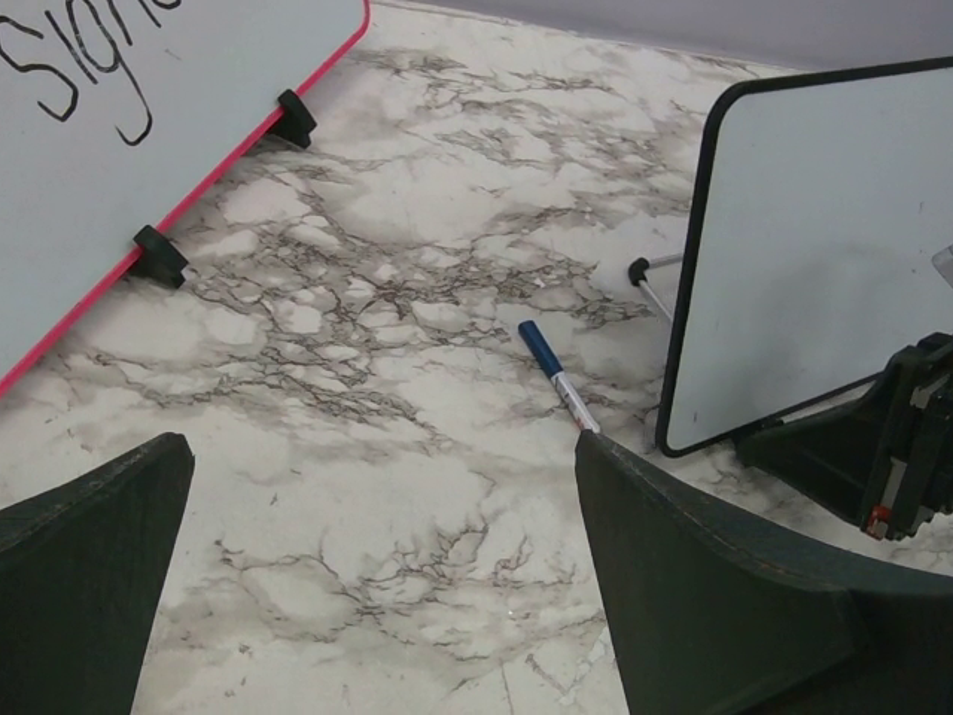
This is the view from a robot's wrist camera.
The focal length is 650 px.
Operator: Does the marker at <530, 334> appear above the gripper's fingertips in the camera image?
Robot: Yes.
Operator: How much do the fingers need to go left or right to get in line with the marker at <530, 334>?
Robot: 88 mm to the right.
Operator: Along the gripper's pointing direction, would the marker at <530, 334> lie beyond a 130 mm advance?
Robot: Yes.
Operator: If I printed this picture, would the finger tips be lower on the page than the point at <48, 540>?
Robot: No.
